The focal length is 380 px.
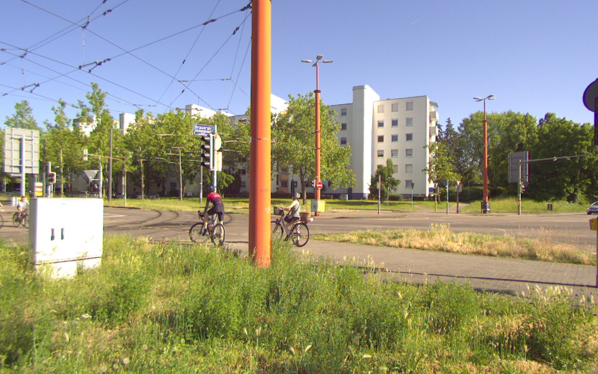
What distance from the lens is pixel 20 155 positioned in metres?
28.4

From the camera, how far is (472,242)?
444 inches

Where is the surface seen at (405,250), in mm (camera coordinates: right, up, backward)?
(2880, -1652, -10478)

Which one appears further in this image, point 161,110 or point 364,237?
point 161,110

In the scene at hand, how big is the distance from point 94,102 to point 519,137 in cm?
7316

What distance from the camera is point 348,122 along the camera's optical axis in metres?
76.7

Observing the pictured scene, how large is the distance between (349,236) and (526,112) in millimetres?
79969

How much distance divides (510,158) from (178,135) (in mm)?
42666

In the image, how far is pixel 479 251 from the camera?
10.7 metres

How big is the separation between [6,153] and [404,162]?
2390 inches

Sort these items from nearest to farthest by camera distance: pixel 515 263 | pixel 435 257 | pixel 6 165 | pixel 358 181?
pixel 515 263 < pixel 435 257 < pixel 6 165 < pixel 358 181

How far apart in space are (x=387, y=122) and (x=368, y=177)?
10.6 meters

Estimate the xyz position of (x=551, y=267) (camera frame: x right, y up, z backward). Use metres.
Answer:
(5.35, -1.65, -8.38)

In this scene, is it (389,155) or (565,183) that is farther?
(389,155)

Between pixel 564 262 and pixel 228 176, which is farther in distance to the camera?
pixel 228 176

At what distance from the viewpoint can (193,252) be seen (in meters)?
7.30

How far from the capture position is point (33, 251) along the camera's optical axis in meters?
6.24

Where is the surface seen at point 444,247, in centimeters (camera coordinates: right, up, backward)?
(420, -166, -1124)

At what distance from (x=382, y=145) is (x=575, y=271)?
6720 cm

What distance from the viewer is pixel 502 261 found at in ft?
29.5

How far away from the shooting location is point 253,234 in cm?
755

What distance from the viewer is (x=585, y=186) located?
6976 cm

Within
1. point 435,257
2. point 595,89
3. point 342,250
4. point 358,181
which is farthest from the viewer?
point 358,181
